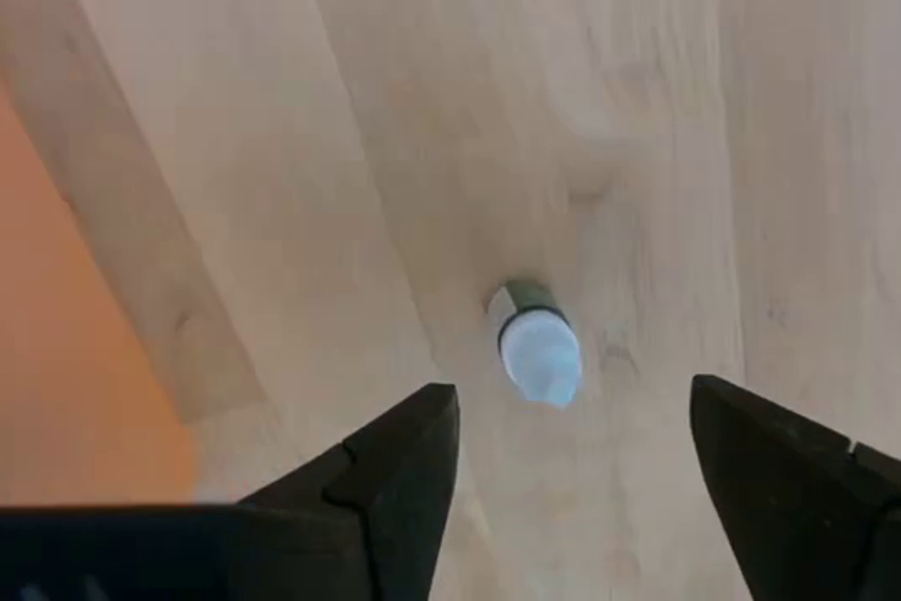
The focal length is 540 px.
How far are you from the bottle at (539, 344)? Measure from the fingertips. 1.6 cm
